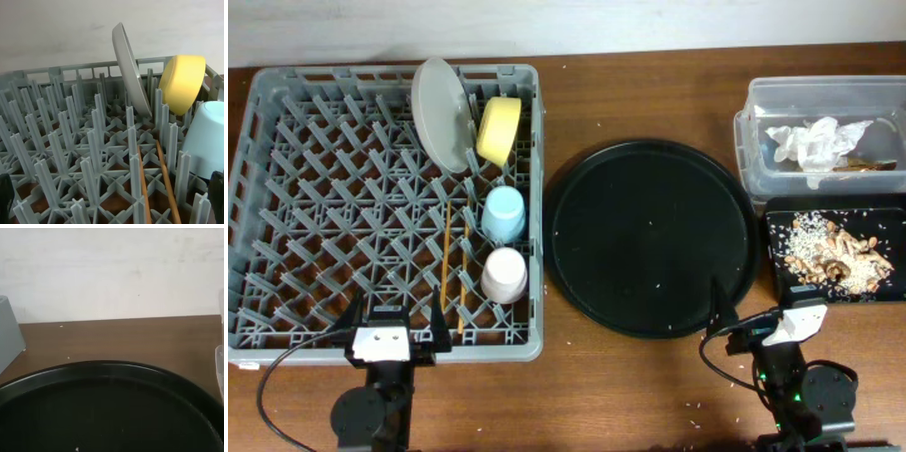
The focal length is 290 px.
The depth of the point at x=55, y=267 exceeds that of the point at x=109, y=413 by 252 mm.
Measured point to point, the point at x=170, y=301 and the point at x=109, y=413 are 321 mm apart.
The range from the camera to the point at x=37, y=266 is 620 mm.
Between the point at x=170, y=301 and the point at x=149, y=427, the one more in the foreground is the point at x=149, y=427.
